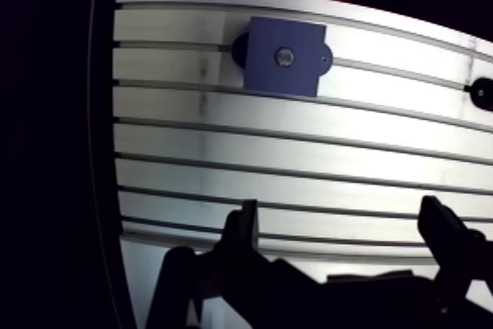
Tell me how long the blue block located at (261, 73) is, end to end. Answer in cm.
It comes to about 11.9 cm.
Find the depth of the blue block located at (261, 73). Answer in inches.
12.7 in.
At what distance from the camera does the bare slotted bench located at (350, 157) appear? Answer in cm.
Approximately 43.3 cm.
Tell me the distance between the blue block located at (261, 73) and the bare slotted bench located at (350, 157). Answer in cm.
That's roughly 17.5 cm.
